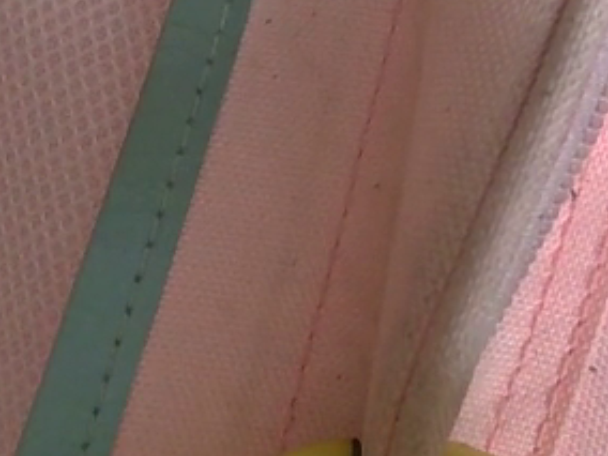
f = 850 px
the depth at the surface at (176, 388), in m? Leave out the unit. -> 0.099
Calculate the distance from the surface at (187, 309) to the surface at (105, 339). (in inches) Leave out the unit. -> 0.4
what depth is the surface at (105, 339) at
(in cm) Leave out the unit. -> 9.9
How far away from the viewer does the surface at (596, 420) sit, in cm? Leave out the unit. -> 9.1
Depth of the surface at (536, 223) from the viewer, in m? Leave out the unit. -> 0.077
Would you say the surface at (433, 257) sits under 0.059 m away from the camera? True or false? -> false
